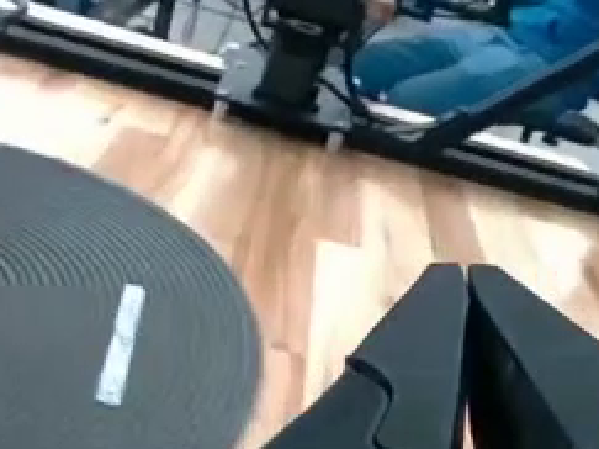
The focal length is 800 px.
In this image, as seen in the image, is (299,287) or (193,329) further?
(299,287)

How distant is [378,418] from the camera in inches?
2.59

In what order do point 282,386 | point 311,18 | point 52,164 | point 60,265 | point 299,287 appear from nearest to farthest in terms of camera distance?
1. point 282,386
2. point 60,265
3. point 299,287
4. point 52,164
5. point 311,18

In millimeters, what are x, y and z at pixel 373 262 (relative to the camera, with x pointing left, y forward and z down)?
(-52, 546, 25)

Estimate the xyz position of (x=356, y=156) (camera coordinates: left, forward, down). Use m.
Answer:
(-0.053, 0.725, -0.062)

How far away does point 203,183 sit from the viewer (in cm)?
58.9

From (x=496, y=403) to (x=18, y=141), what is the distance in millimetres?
541

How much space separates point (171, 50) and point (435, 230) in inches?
14.15

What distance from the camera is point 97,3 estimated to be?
1.93 metres

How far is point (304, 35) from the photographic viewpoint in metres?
0.73

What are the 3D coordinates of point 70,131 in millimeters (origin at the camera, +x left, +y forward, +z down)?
(167, 613, -70)

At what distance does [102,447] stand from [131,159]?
295mm

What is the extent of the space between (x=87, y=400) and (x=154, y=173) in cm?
24.6

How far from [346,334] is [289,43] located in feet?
1.18

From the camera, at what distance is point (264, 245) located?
1.725 ft

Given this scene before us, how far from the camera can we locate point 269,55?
0.74m

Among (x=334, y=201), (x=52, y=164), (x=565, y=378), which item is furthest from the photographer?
(x=334, y=201)

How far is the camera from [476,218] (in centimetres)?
67.0

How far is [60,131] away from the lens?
0.61 meters

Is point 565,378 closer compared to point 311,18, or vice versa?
point 565,378

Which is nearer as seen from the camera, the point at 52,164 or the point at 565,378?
the point at 565,378

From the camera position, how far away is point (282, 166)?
0.66 meters

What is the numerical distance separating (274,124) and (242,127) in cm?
3.3
